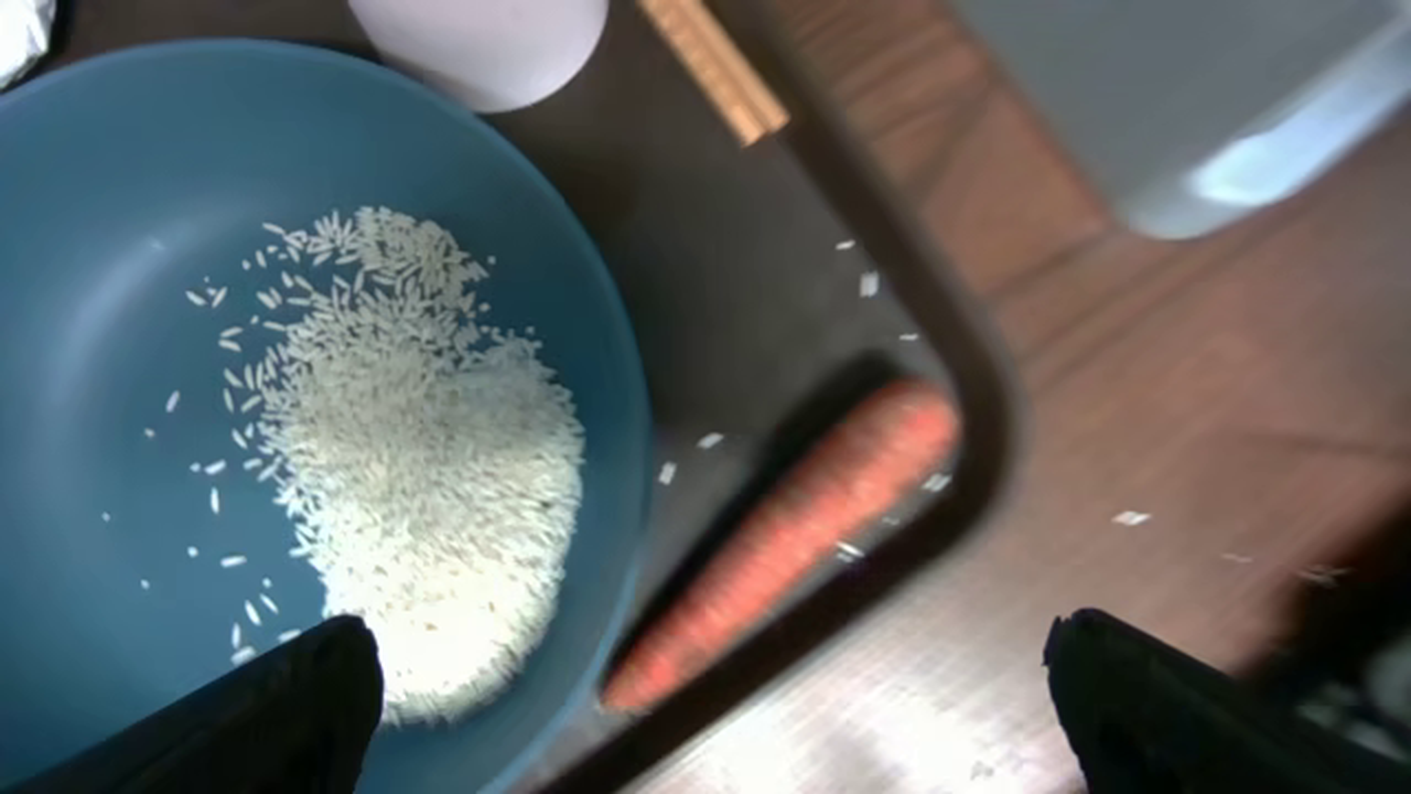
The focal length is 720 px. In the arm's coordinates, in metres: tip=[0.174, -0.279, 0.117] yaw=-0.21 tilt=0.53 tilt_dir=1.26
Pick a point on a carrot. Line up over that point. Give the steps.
Carrot: at (785, 541)
Spot straight below the gripper: (683, 538)
Gap right in the picture ~ 0.027 m
Gap up in the picture ~ 0.002 m
Picture right, in the arm's axes = (cos(yaw), sin(yaw)) = (cos(-0.21), sin(-0.21)) = (0.978, -0.208)
Picture up, in the arm's axes = (-sin(yaw), cos(yaw)) = (0.208, 0.978)
Move = gap right * picture right + gap up * picture up = 0.027 * (0.978, -0.208) + 0.002 * (0.208, 0.978) = (0.027, -0.004) m
Goal = tip + move = (0.174, -0.279) + (0.027, -0.004) = (0.201, -0.283) m
Distance to move = sqrt(0.027**2 + (-0.004)**2) = 0.027 m
Already lined up (within 0.02 m)? 0.027 >= 0.02, so no
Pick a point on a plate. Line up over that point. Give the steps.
Plate: at (133, 263)
Spot straight below the gripper: (683, 538)
Gap right in the picture ~ -0.159 m
Gap up in the picture ~ 0.078 m
Picture right, in the arm's axes = (cos(yaw), sin(yaw)) = (cos(-0.21), sin(-0.21)) = (0.978, -0.208)
Picture up, in the arm's axes = (-sin(yaw), cos(yaw)) = (0.208, 0.978)
Move = gap right * picture right + gap up * picture up = -0.159 * (0.978, -0.208) + 0.078 * (0.208, 0.978) = (-0.139, 0.109) m
Goal = tip + move = (0.174, -0.279) + (-0.139, 0.109) = (0.035, -0.170) m
Distance to move = sqrt((-0.139)**2 + 0.109**2) = 0.177 m
Already lined up (within 0.02 m)? 0.177 >= 0.02, so no
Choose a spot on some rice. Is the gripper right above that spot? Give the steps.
Rice: at (419, 462)
Spot straight below the gripper: (683, 538)
Gap right in the picture ~ -0.077 m
Gap up in the picture ~ 0.022 m
Picture right, in the arm's axes = (cos(yaw), sin(yaw)) = (cos(-0.21), sin(-0.21)) = (0.978, -0.208)
Picture up, in the arm's axes = (-sin(yaw), cos(yaw)) = (0.208, 0.978)
Move = gap right * picture right + gap up * picture up = -0.077 * (0.978, -0.208) + 0.022 * (0.208, 0.978) = (-0.071, 0.038) m
Goal = tip + move = (0.174, -0.279) + (-0.071, 0.038) = (0.103, -0.241) m
Distance to move = sqrt((-0.071)**2 + 0.038**2) = 0.081 m
Lined up (within 0.02 m)? 0.081 >= 0.02, so no
